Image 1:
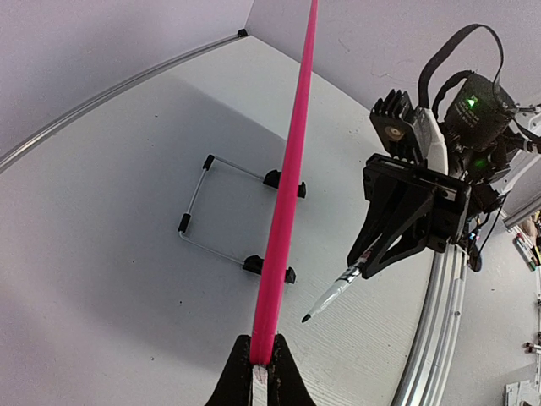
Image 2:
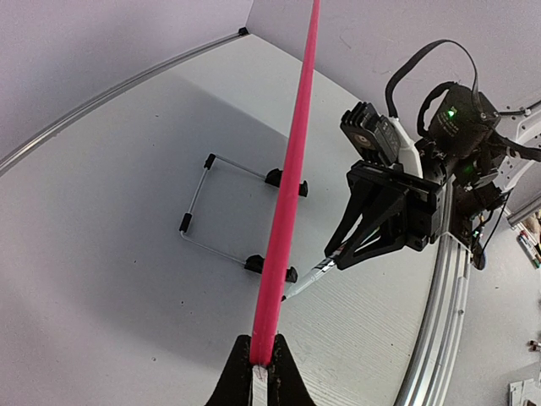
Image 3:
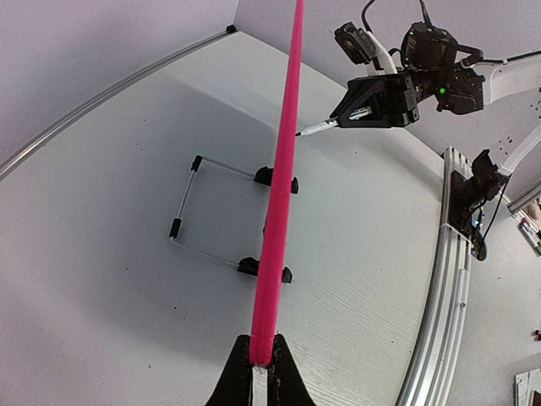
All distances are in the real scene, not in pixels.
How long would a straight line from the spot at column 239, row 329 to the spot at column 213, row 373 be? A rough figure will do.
It's about 7 centimeters.

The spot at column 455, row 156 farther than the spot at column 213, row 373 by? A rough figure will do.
That's about 39 centimeters.

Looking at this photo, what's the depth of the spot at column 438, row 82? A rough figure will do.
Estimated at 35 centimeters.

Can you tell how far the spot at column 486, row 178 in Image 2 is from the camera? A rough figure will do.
28 centimeters.

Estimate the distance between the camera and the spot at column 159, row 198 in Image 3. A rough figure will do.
Its depth is about 41 centimeters.

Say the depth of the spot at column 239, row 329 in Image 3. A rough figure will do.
Depth: 34 centimeters.

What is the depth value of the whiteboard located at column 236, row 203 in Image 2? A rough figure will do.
About 44 centimeters.

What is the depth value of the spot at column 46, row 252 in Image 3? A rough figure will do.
Roughly 31 centimeters.

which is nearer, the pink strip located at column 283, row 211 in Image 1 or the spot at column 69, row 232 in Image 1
The pink strip located at column 283, row 211 in Image 1 is closest.

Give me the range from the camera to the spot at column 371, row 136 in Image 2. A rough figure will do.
Estimated at 21 centimeters.

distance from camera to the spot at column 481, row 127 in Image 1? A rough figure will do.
21 centimeters from the camera.

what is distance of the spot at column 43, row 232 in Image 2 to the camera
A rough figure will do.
32 centimeters.

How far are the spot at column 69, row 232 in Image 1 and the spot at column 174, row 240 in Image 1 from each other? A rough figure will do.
Just about 15 centimeters.

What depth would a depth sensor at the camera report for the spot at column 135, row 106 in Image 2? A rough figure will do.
Depth: 49 centimeters.

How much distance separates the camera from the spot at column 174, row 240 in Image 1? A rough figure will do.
About 38 centimeters.

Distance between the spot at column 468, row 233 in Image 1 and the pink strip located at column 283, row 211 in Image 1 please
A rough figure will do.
That's roughly 70 centimeters.

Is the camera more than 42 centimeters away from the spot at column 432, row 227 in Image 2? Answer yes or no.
no

